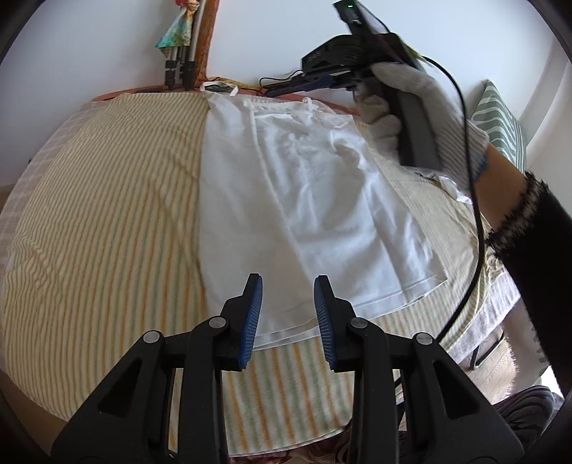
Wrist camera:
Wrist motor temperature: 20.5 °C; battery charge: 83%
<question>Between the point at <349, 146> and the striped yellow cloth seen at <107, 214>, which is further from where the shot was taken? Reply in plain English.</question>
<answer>The more distant is the point at <349, 146>.</answer>
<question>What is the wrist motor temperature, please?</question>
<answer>20.5 °C</answer>
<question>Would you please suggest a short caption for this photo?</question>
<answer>Pale garment laid out on a table</answer>
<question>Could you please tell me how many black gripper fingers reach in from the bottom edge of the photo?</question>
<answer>Two black gripper fingers reach in from the bottom edge.</answer>
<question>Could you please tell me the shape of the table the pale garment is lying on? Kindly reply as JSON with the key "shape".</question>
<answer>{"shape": "round"}</answer>
